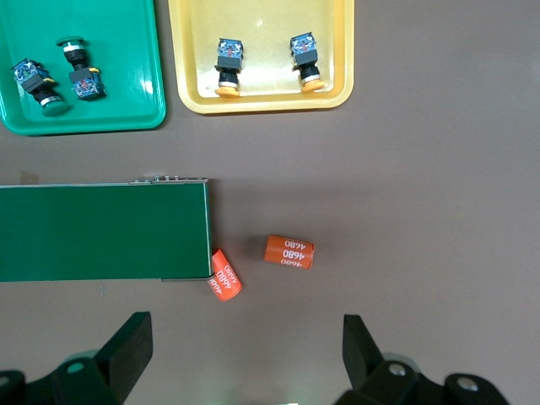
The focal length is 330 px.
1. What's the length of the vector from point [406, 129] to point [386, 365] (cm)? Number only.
49.7
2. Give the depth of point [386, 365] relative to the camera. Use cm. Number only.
10.8
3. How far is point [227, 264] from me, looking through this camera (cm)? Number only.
55.9
